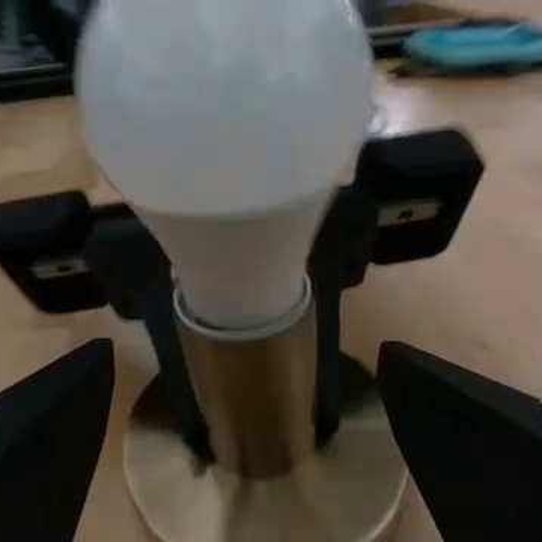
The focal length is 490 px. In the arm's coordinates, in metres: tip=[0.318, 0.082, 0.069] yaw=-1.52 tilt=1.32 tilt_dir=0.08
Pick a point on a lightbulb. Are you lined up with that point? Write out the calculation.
Lightbulb: at (225, 136)
Where the gripper would land if lowered vertically: (259, 530)
Offset right in the image ≈ -0.001 m
Offset up in the image ≈ 0.005 m
Image right, in the arm's axes = (cos(yaw), sin(yaw)) = (cos(-1.52), sin(-1.52)) = (0.051, -0.999)
Image up, in the arm's axes = (-sin(yaw), cos(yaw)) = (0.999, 0.051)
Move = offset right * image right + offset up * image up = -0.001 * (0.051, -0.999) + 0.005 * (0.999, 0.051) = (0.005, 0.001) m
Goal = tip + move = (0.318, 0.082) + (0.005, 0.001) = (0.323, 0.083) m
Distance to move = sqrt(0.005^2 + 0.001^2) = 0.005 m
Lined up (within 0.02 m)? 0.005 < 0.02, so yes
